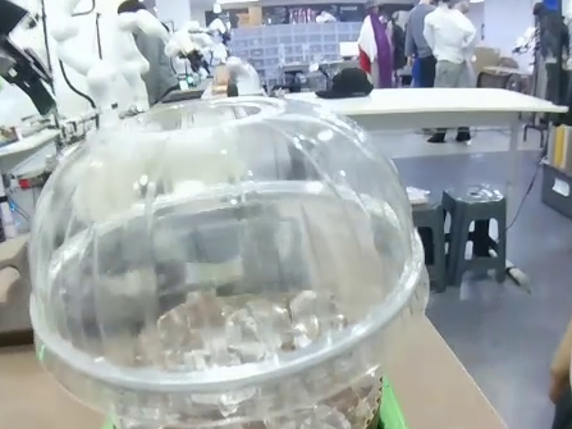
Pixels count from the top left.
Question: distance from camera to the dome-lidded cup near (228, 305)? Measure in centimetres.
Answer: approximately 8.6cm

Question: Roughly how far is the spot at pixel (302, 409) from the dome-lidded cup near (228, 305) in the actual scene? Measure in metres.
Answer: approximately 0.026m

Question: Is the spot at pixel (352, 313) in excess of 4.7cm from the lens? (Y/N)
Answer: Y

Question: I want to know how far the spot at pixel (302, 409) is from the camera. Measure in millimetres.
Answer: approximately 88mm

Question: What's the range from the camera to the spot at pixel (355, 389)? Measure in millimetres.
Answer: approximately 100mm

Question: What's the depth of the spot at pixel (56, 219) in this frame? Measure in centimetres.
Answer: approximately 9.3cm

